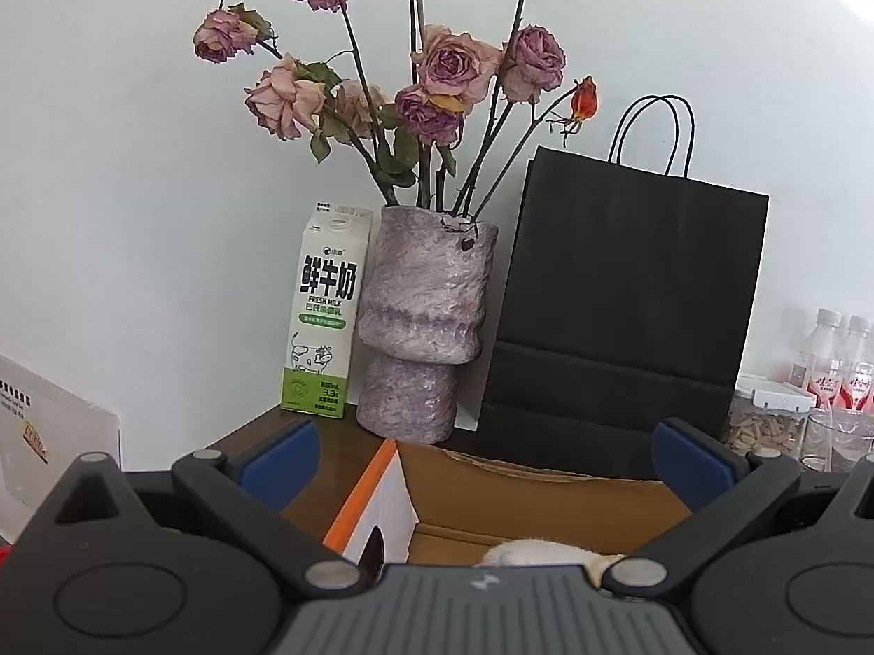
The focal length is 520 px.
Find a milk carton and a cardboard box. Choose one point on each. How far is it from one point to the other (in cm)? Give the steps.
Milk carton: at (334, 243), depth ≈ 54.8 cm
Cardboard box: at (423, 505), depth ≈ 35.9 cm
Gap in the image plane ≈ 24.0 cm
Depth gap = 54.8 − 35.9 = 18.9 cm
Distance = √(gap in the image plane² + depth gap²) = √(24.0² + 18.9²) = 30.5 cm
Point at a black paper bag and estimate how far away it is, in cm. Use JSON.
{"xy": [629, 294], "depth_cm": 51.6}
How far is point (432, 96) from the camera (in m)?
0.42
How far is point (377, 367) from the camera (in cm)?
54.6
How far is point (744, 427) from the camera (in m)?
0.51
